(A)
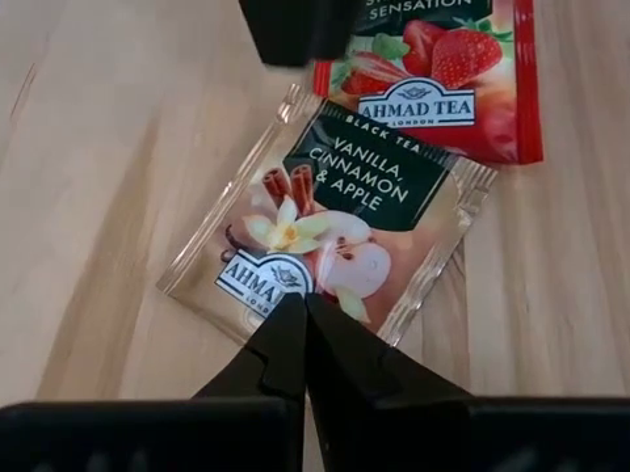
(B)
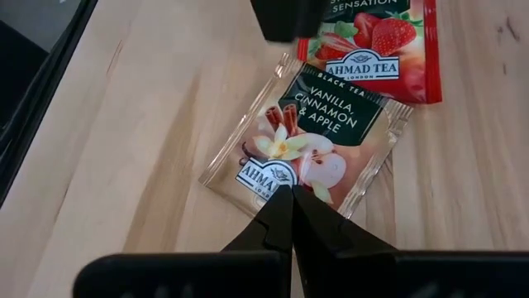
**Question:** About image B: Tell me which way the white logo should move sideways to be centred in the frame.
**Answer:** Left.

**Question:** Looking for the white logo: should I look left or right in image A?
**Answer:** Right.

